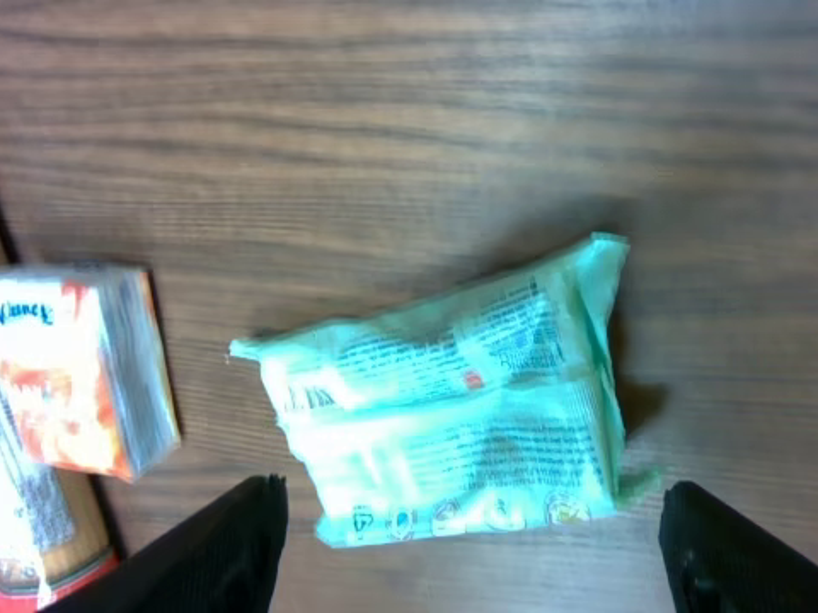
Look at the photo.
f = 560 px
Question: how far ahead along the gripper direction is the snack packet near column 65, row 317
A. 8.7 centimetres
B. 17.5 centimetres
C. 35.3 centimetres
D. 71.0 centimetres
Answer: A. 8.7 centimetres

Question: What's the left-right separation from the fingertips to the snack packet near column 65, row 317?
A. left 13.3 centimetres
B. right 13.3 centimetres
Answer: A. left 13.3 centimetres

